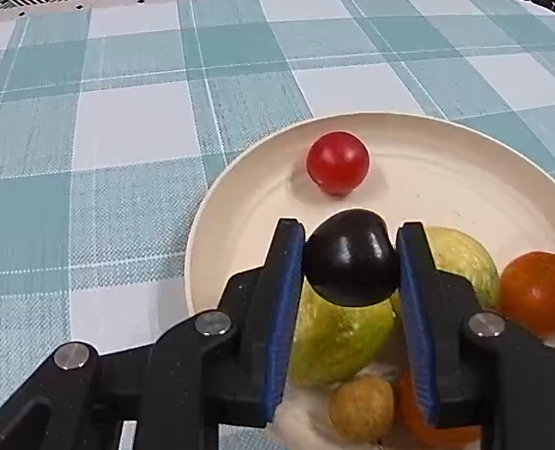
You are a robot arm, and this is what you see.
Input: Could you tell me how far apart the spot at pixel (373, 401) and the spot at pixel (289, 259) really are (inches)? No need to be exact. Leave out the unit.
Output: 4
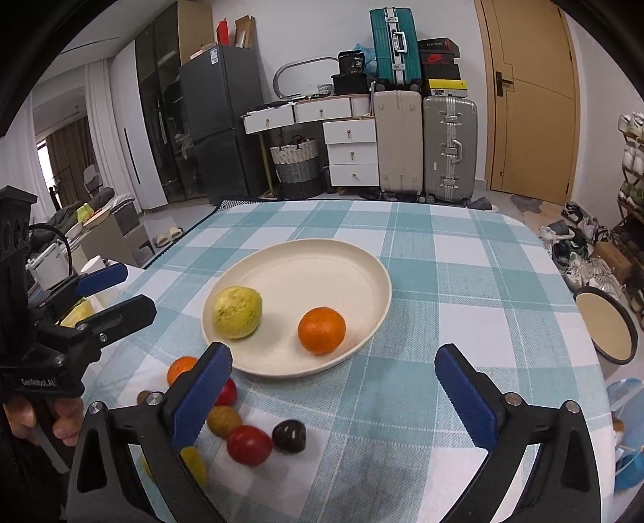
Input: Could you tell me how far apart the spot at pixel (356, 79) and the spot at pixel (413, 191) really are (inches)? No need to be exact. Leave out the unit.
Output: 37
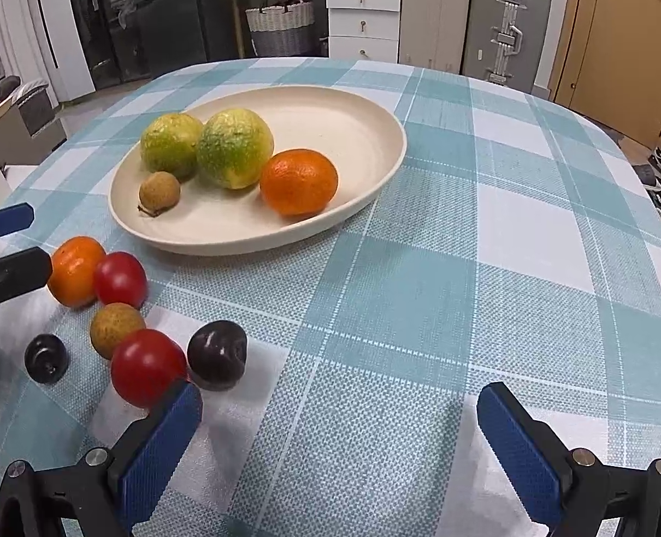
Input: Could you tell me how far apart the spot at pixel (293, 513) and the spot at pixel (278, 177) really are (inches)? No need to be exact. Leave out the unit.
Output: 6
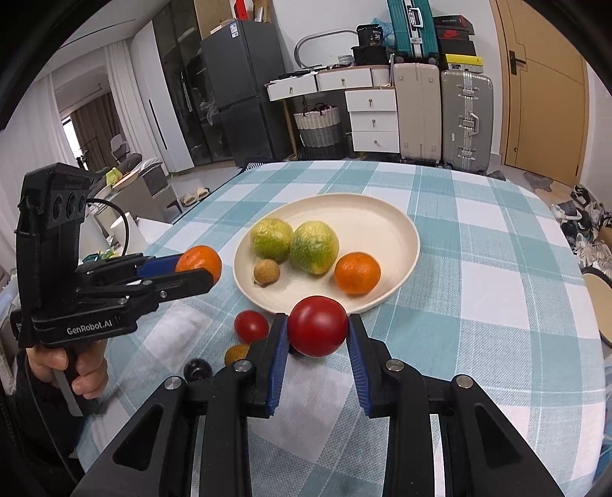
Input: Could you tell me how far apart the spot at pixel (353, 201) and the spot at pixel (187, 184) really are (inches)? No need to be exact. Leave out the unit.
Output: 111
